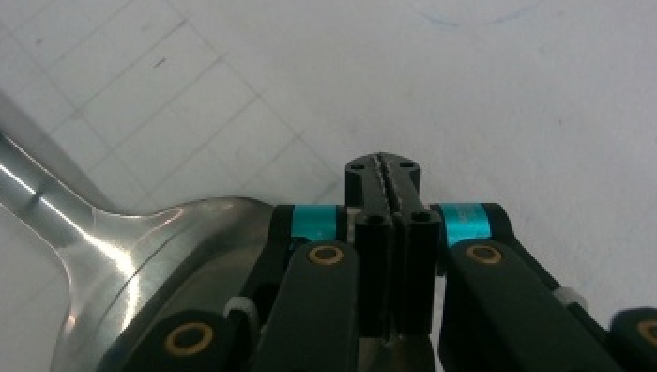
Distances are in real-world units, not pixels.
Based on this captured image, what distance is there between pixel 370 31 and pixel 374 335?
0.332ft

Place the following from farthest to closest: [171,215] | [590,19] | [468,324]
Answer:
[590,19], [171,215], [468,324]

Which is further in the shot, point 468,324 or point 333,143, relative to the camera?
point 333,143

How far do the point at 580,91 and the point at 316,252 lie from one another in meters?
0.12

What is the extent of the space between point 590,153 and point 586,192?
0.043 feet

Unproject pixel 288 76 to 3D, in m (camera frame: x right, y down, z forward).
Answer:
(-0.014, -0.037, 0.137)

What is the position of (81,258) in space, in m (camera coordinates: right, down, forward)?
(-0.075, 0.022, 0.125)

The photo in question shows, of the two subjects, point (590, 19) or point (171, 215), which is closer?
point (171, 215)

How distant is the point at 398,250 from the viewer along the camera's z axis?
3.16 inches

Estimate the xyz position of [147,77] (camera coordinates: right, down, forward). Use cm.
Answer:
(-6.2, -3.7, 13.9)

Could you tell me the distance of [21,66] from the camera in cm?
14.1

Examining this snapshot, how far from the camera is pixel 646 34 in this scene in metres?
0.14

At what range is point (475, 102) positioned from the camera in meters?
0.13

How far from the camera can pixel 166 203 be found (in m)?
0.13

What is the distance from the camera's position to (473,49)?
137mm

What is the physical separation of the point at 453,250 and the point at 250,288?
3.6cm

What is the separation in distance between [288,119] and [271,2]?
0.142 feet

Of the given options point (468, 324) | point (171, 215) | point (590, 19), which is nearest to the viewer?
point (468, 324)

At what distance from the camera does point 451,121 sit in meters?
0.13

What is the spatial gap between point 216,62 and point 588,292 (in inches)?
5.52

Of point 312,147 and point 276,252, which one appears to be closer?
point 276,252

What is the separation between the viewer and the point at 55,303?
128mm

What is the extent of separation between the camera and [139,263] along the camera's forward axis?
110 mm
